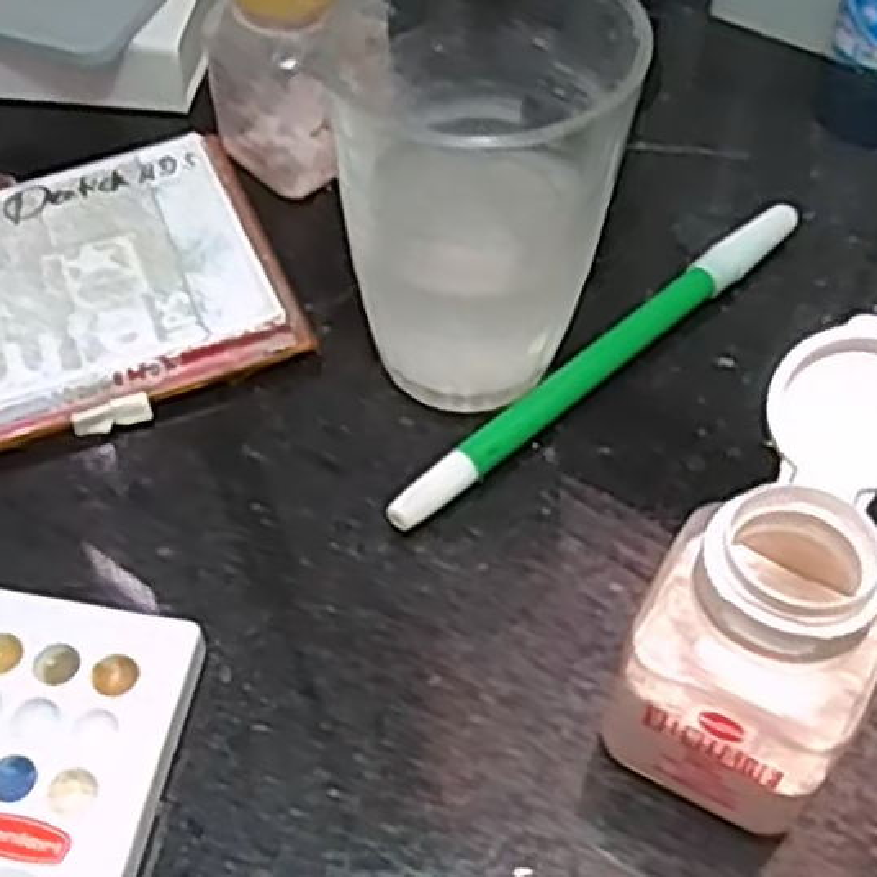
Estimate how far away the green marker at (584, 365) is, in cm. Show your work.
Edge pixels: (390, 521), (796, 207)
Actual span parallel to the image plane ≈ 13.2 cm
Span in pixels = √((796 − 390)² + (521 − 207)²) = 513 px
Focal length ≈ 1200 px
Depth = focal length × actual span ÷ span in pixels = 1200 × 13.2 ÷ 513 = 30.9 cm
